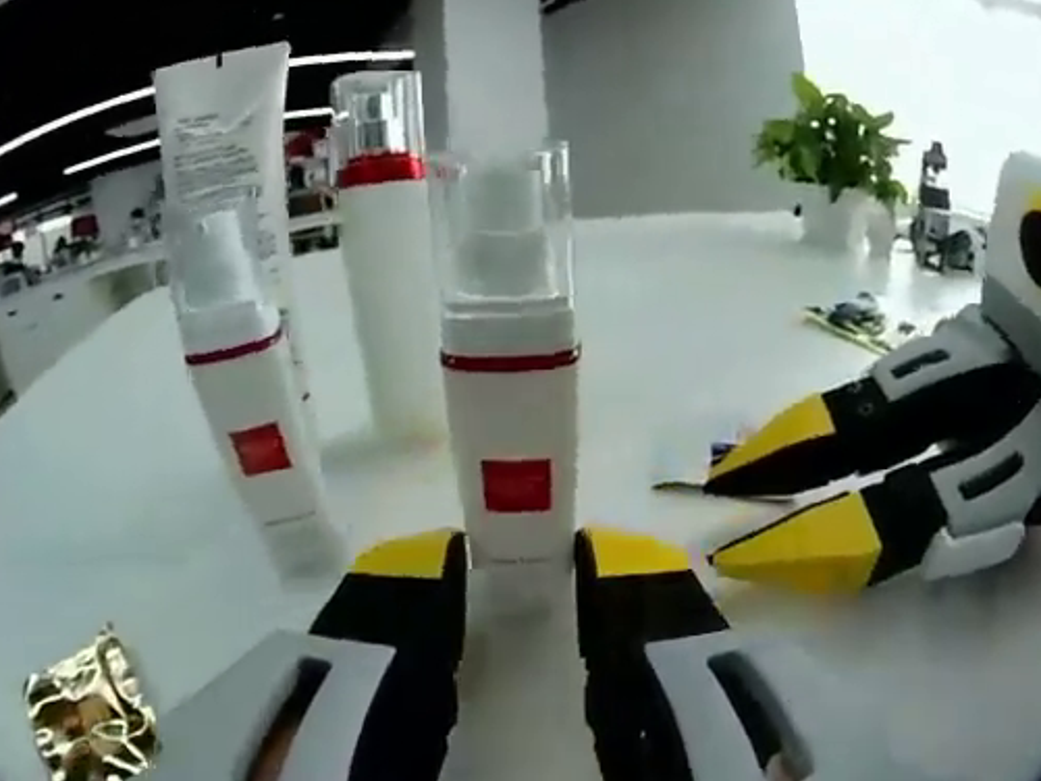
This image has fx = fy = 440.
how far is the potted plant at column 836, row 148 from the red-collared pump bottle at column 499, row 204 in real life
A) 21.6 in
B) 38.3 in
B) 38.3 in

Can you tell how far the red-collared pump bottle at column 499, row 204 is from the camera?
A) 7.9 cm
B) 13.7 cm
A) 7.9 cm

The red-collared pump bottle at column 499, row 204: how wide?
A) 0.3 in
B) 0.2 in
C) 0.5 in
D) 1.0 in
D) 1.0 in

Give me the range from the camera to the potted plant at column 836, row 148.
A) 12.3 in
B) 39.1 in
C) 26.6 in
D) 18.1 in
C) 26.6 in

